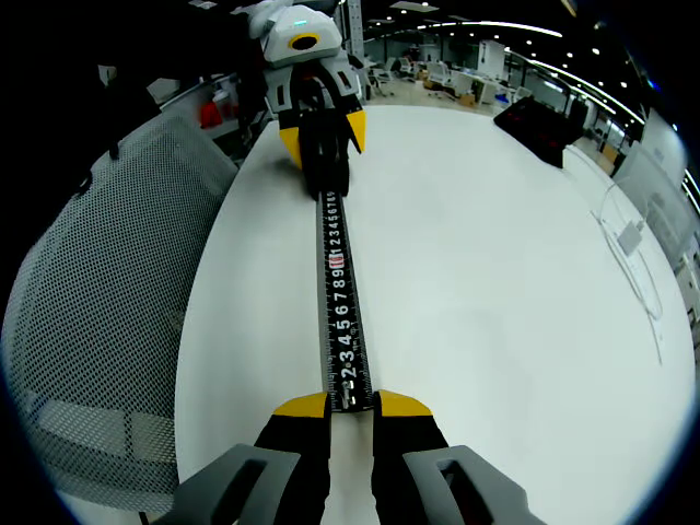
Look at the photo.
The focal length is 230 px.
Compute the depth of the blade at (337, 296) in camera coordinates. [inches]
From the lens, the blade at (337, 296) is about 5.9 inches away.
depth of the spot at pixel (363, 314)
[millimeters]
Along the camera's viewing axis, the spot at pixel (363, 314) is 156 millimeters out.
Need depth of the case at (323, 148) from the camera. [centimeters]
The camera sees the case at (323, 148) at a depth of 19.5 centimeters.
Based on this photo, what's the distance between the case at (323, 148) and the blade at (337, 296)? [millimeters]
As the crow flies, the case at (323, 148) to the blade at (337, 296) is 144 millimeters.
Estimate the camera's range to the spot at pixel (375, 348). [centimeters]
Looking through the camera, the spot at pixel (375, 348) is about 14.3 centimeters away.
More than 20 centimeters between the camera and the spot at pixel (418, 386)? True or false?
false
